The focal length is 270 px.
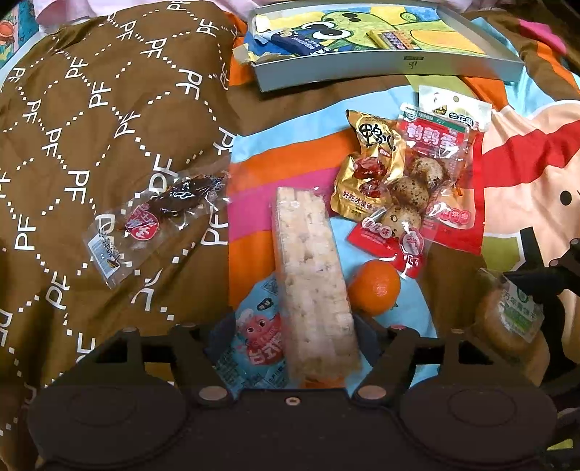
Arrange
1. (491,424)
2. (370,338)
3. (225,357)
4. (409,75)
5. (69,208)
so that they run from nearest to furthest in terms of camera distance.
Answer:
1. (491,424)
2. (370,338)
3. (225,357)
4. (69,208)
5. (409,75)

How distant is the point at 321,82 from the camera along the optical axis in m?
0.258

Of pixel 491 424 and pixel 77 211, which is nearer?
pixel 491 424

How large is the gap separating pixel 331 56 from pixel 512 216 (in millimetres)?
224

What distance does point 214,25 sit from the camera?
0.229m

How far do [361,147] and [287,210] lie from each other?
89mm

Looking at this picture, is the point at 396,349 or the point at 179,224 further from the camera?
the point at 179,224

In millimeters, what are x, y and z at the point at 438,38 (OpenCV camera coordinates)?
(220, -321, 271)

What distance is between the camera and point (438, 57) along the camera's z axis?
20.3 centimetres

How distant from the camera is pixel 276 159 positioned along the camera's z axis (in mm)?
227

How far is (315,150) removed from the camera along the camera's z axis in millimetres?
223

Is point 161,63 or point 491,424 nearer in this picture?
point 491,424

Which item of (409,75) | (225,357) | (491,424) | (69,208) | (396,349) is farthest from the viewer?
(409,75)

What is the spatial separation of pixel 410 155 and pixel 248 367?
0.672 feet

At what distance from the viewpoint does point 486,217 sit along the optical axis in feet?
0.618

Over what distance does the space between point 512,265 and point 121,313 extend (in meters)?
0.296

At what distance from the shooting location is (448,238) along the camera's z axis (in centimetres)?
18.7

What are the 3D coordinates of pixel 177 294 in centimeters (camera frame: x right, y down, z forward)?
(-7.7, 3.0, 16.9)

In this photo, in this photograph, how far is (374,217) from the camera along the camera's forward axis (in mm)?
197

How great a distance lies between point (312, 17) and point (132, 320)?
0.482 metres

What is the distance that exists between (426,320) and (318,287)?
76 mm

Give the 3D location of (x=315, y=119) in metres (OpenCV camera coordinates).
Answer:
(0.022, -0.128, 0.245)

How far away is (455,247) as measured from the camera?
182 mm
